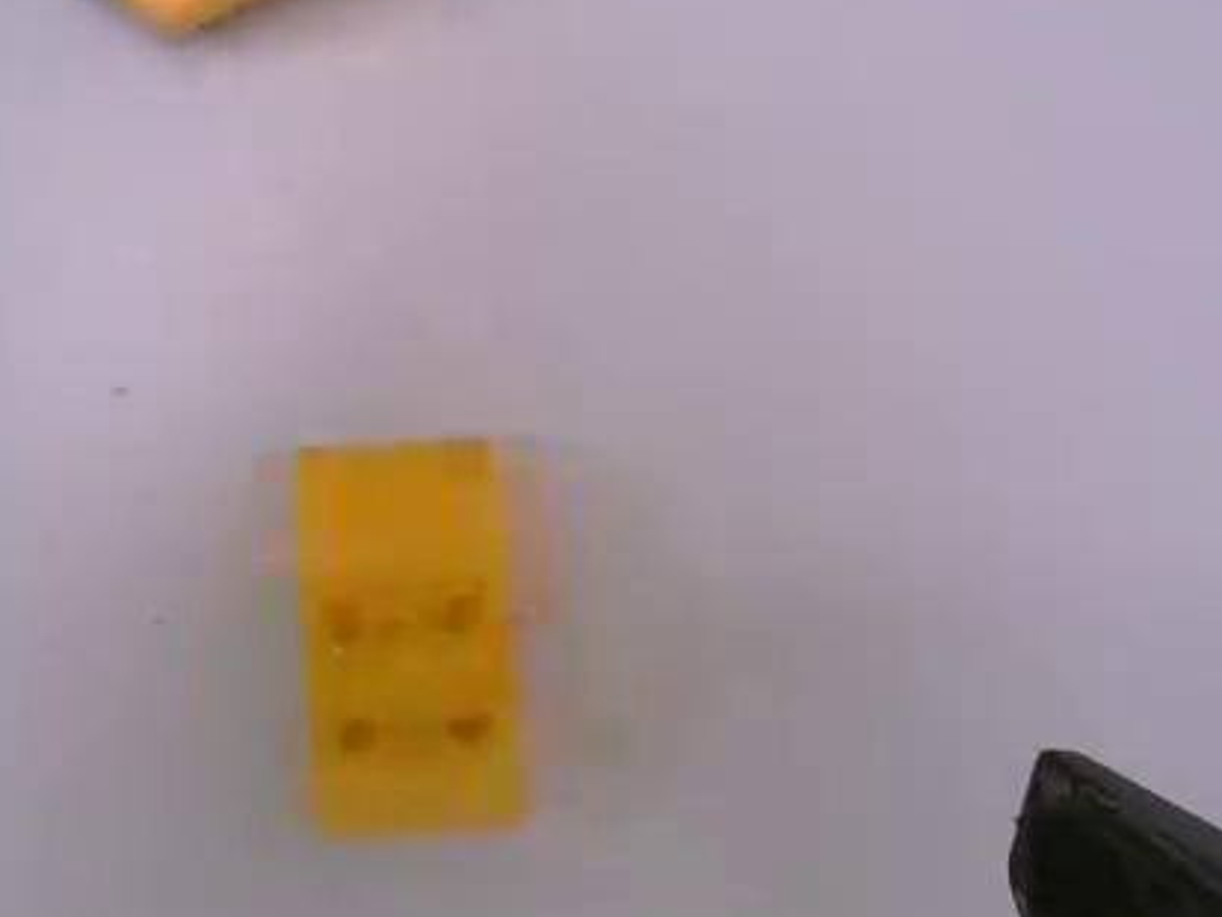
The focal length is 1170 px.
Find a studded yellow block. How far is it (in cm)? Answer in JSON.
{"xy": [403, 563], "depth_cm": 16.8}
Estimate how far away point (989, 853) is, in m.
0.20
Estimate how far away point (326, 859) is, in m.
0.19
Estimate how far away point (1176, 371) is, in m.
0.20
